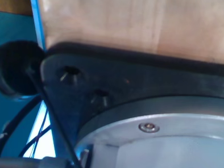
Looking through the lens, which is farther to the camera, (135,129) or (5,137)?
(5,137)

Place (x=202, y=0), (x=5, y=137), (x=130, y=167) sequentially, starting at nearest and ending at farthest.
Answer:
(x=202, y=0) → (x=130, y=167) → (x=5, y=137)

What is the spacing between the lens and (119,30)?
0.120 metres

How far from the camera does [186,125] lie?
0.448 feet

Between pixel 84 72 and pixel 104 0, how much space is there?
0.031m

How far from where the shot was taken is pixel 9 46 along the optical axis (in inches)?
5.40

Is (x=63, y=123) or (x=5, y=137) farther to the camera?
(x=5, y=137)

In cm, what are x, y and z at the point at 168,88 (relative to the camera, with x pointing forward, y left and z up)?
(13.1, -2.1, -0.2)

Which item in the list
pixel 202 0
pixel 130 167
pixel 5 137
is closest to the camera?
pixel 202 0

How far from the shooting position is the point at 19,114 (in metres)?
0.213

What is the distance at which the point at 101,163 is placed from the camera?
14.9cm

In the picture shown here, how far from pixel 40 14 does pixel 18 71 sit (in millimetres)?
27

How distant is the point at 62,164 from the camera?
0.503 feet

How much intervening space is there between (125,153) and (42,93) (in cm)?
4.2

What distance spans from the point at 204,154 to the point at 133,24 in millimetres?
57

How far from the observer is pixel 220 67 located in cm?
12.4

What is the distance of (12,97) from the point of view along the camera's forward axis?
13.9cm

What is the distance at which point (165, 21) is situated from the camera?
114mm

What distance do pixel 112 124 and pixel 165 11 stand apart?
54 mm

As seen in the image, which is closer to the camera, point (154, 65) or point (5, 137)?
point (154, 65)

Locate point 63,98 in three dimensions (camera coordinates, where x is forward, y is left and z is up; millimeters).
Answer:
(146, 20, -6)

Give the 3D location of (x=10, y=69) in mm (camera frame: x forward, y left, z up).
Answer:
(134, 39, 5)
